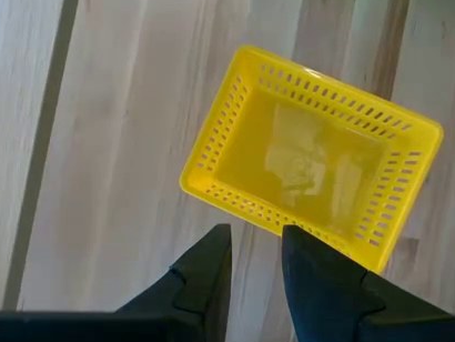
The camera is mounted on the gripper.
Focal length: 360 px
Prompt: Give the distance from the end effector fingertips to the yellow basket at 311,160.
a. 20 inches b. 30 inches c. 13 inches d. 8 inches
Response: d

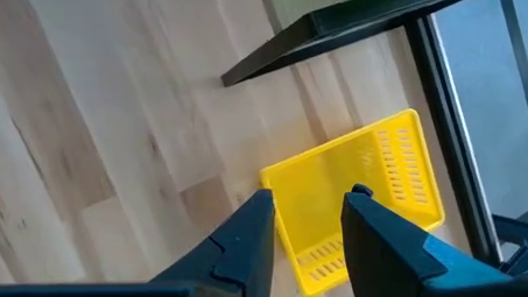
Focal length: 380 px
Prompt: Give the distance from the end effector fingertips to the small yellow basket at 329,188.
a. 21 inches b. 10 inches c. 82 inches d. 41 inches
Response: b

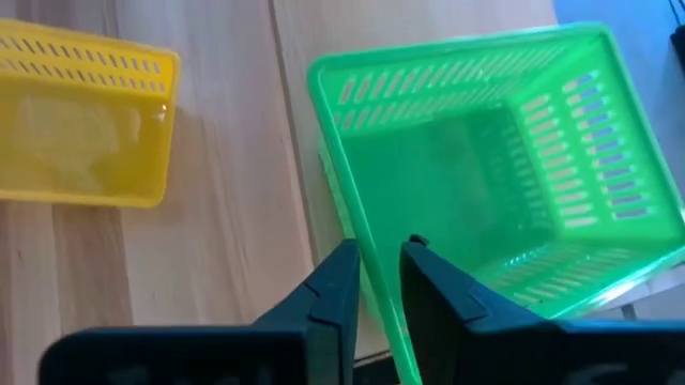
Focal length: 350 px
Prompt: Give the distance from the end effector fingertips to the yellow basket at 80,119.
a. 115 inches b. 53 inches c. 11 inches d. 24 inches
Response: c

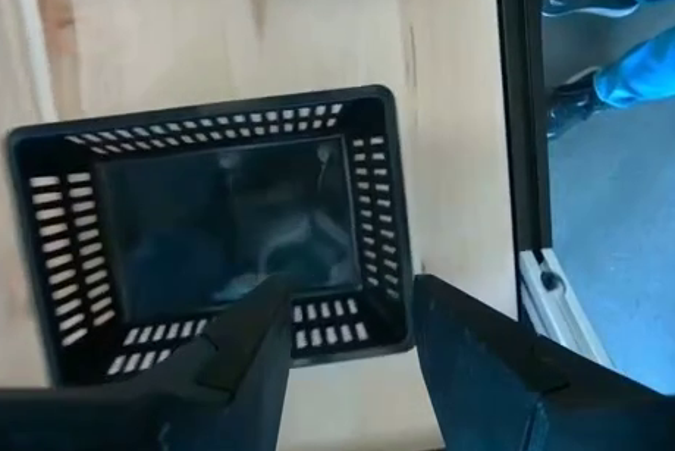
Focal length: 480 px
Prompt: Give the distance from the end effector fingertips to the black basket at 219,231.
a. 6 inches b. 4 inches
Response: a

